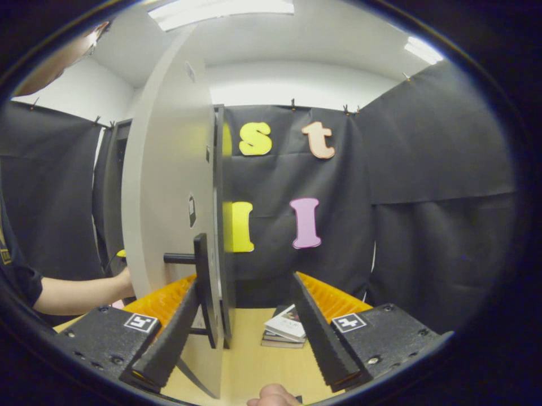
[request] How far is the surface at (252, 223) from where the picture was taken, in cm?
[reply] I'd say 92.2 centimetres.
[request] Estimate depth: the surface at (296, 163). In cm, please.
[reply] That's 96.2 centimetres.
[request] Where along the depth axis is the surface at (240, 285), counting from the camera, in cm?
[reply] That's 87.2 centimetres.
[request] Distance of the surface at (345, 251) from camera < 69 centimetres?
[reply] No.
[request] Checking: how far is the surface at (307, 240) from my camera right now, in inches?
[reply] Roughly 36.4 inches from the viewpoint.
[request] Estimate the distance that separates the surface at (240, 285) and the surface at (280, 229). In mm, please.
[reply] They're about 409 millimetres apart.
